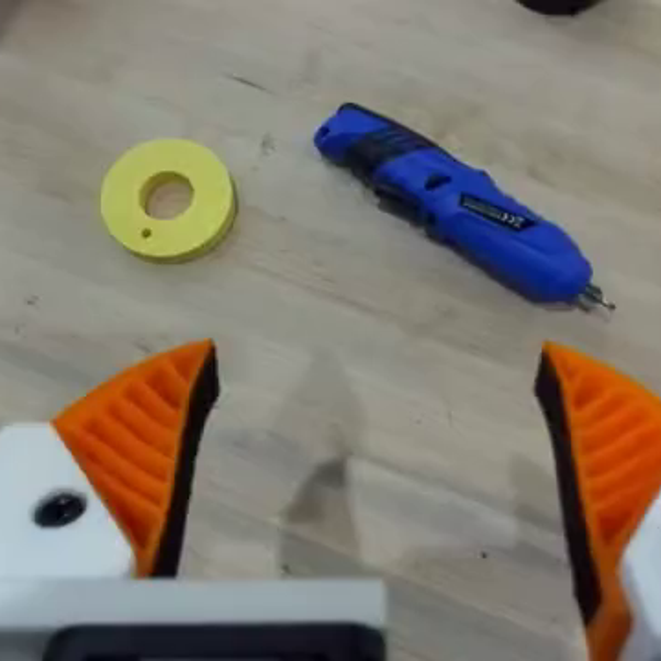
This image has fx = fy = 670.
Q: Confirm or deny: the blue screwdriver is wider than 5in.
[A] Yes
[B] No
A: B
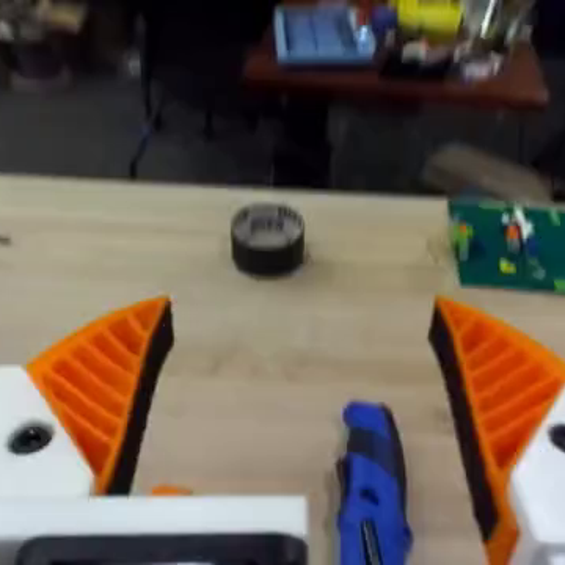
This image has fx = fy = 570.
Q: Confirm or deny: the black tape roll is wider than 1in.
[A] No
[B] Yes
A: B
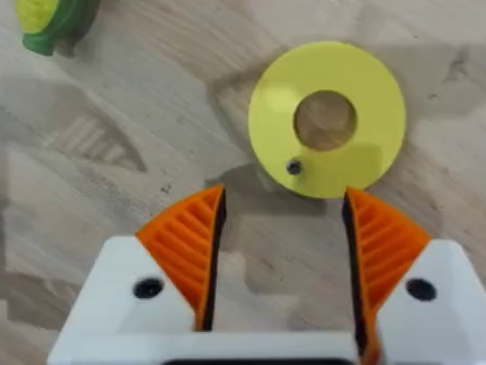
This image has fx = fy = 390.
Q: Confirm or deny: the yellow disc at (327, 65) is wider than 6in.
[A] No
[B] Yes
A: A
